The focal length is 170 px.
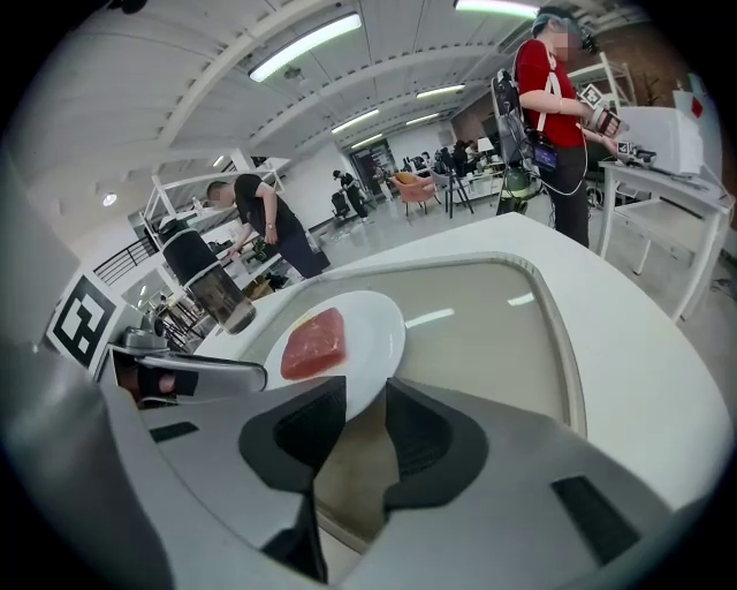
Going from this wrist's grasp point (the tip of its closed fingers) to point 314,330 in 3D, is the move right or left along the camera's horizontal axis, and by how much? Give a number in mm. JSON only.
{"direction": "left", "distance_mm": 41}

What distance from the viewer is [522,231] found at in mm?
196

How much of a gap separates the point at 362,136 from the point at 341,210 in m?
2.32

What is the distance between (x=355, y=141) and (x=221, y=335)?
5.89m

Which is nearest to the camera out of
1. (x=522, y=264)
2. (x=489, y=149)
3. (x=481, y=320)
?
(x=481, y=320)

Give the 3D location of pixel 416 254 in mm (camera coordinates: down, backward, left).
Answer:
(-59, -262, -77)

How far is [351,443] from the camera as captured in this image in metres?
0.09

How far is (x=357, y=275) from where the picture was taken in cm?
28.3

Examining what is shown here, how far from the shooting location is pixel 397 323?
136mm

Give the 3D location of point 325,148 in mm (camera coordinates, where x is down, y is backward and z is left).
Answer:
(-4191, -4151, 1213)

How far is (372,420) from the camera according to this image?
0.10m

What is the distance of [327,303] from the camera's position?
191 mm

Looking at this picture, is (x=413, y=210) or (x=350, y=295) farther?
(x=413, y=210)

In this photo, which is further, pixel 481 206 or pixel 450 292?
pixel 481 206

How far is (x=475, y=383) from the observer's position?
93 millimetres

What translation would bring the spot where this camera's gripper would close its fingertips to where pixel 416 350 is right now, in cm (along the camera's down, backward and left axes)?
(-0.6, -2.6, -4.7)

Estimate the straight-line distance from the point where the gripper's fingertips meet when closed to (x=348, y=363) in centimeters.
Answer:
2.8

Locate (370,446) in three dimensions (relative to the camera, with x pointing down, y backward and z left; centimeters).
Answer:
(9.8, -8.8, -0.2)

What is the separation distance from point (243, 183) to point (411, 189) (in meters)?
2.77

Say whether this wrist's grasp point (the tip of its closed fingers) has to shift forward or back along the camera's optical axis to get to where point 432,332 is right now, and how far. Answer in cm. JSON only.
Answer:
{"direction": "forward", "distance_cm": 3.4}

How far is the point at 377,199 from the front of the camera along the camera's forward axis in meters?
4.97

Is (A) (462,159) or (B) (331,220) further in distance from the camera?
(B) (331,220)

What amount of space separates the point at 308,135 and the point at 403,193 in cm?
303.4

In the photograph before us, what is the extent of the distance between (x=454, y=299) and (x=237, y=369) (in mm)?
202

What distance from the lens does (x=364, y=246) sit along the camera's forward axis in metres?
2.98

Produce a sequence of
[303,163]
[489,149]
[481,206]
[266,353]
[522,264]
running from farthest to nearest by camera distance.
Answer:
[303,163], [481,206], [489,149], [266,353], [522,264]

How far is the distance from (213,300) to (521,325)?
441mm
